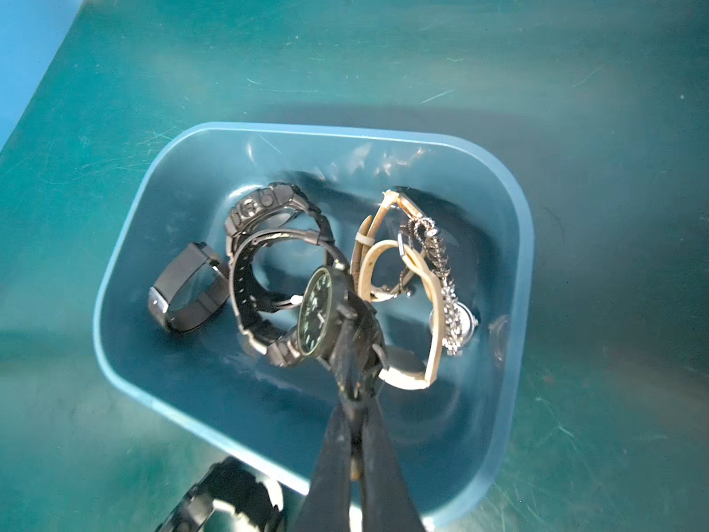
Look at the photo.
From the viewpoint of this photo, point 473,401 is 17 cm away.
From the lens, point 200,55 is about 32 cm away.
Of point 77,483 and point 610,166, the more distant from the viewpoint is point 77,483.
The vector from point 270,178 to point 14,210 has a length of 38 cm.
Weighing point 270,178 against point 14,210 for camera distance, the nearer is point 270,178.
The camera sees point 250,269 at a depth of 19 cm.
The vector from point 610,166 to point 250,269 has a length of 23 cm.
